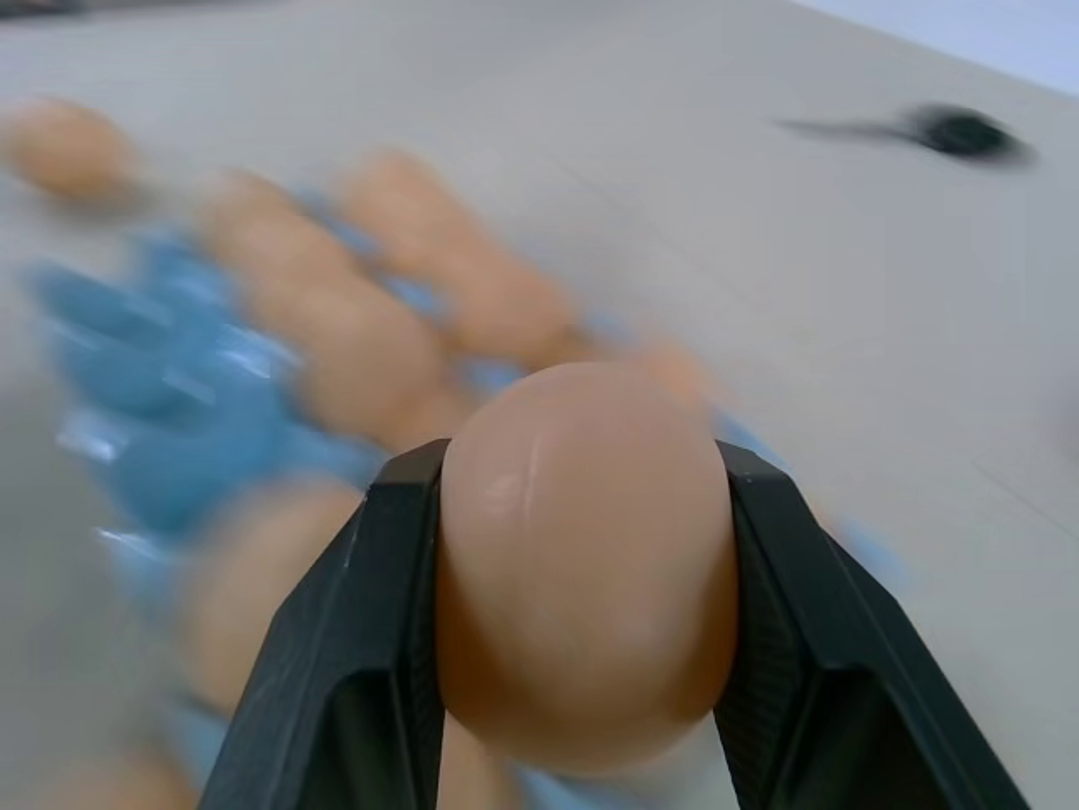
- Teleop here, how wide is the smooth tan egg at x=585, y=625 so I can set the jaws?
- 3.1 cm
- Guess the length of the smooth tan egg at x=585, y=625.
- 4.6 cm
- How far off is the smooth tan egg at x=585, y=625 from whoever took this picture?
- 6.5 cm
